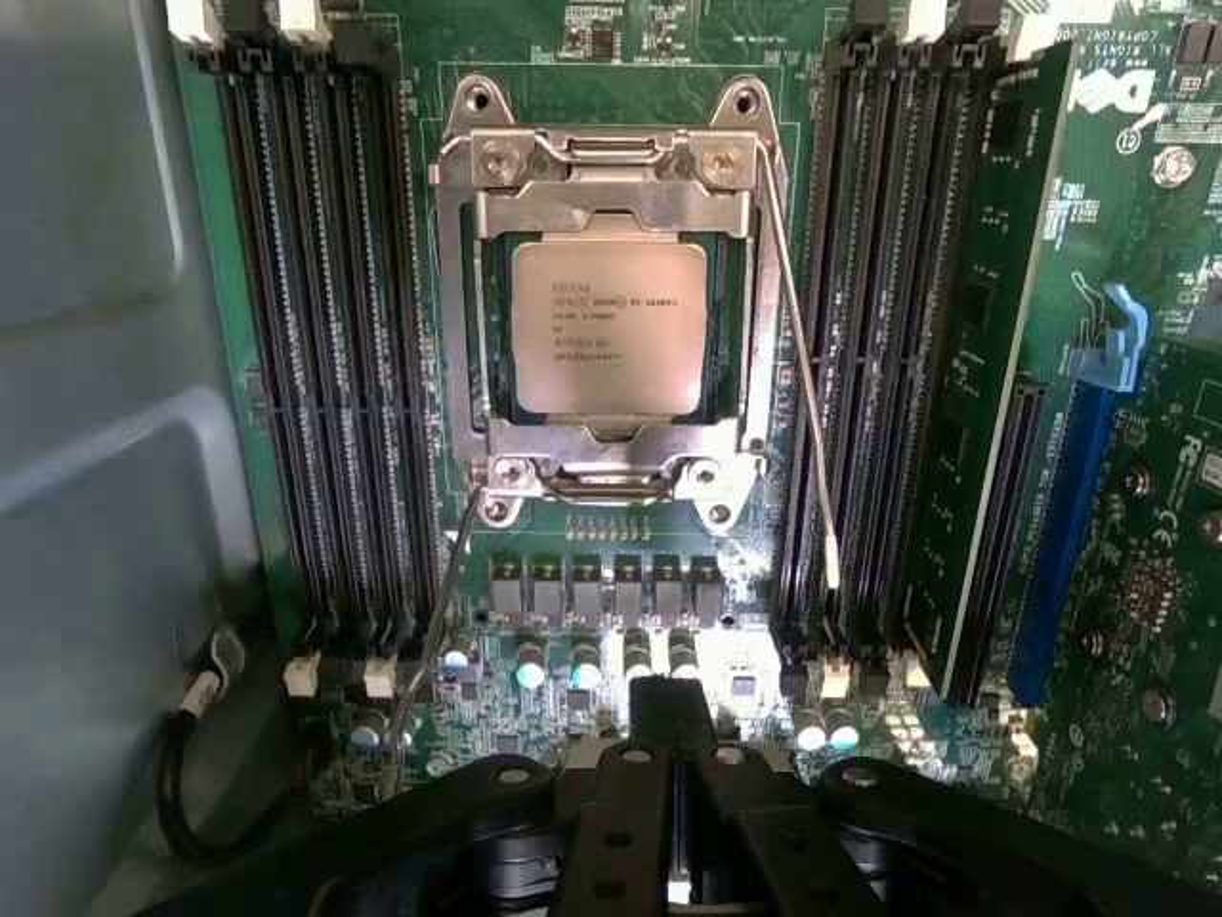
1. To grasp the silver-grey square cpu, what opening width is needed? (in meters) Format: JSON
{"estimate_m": 0.043}
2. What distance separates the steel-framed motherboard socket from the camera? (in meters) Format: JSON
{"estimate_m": 0.168}
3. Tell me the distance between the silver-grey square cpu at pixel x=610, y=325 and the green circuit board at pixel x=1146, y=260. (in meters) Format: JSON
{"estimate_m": 0.123}
